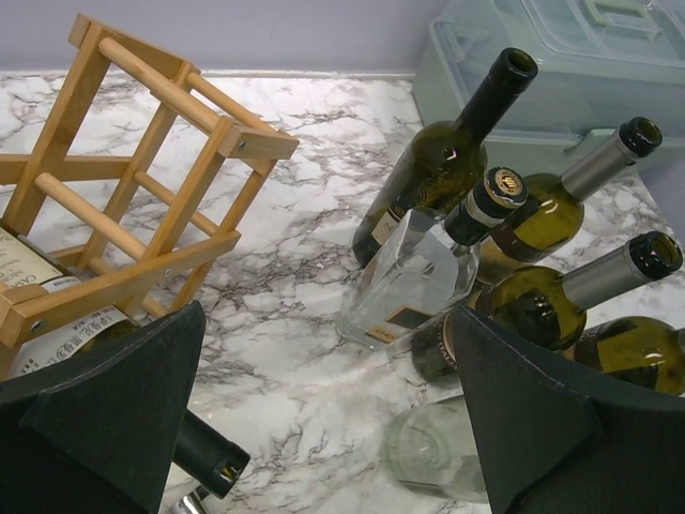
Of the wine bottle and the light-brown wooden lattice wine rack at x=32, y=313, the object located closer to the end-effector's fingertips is the light-brown wooden lattice wine rack.
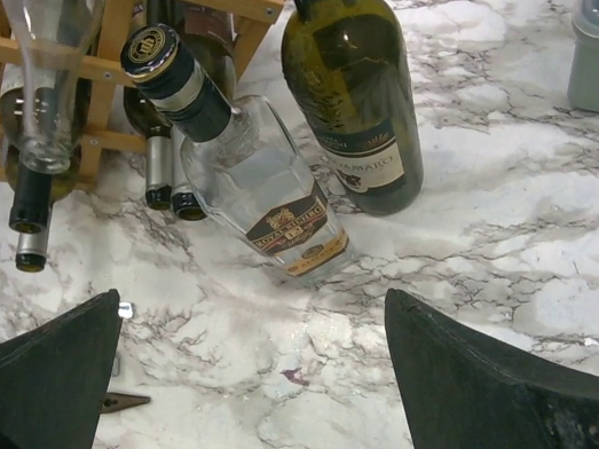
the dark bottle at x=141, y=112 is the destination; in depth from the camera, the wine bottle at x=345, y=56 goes farther
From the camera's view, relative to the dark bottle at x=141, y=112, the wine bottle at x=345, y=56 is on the right.
